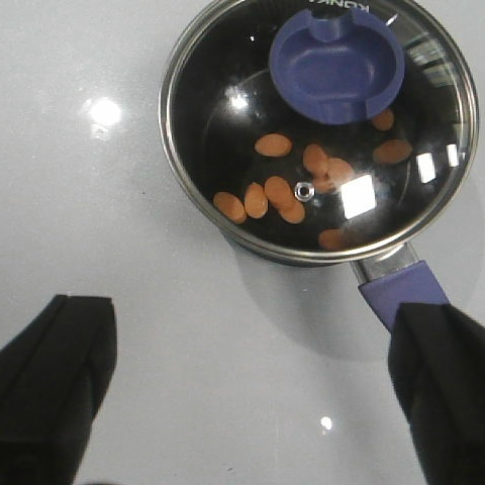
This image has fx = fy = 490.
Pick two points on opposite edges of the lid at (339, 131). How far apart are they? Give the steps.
Actual size ≈ 16.9 cm
Edges: (162, 131), (476, 131)
Apparent size = 476 − 162 = 314 px
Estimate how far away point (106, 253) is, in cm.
34.3
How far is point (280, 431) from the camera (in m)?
0.32
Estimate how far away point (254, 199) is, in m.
0.34
